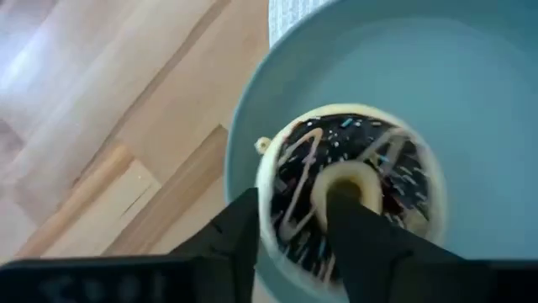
What is the distance between the camera and the chocolate donut seen at 349,189? Round it.

11 cm.

move needed by the fingertips to reach the blue plate seen at 471,93, gripper frame
Round it.

Right by 9 cm, up by 4 cm and forward by 4 cm.

left or right of the jaws: the chocolate donut seen at 349,189

Right.

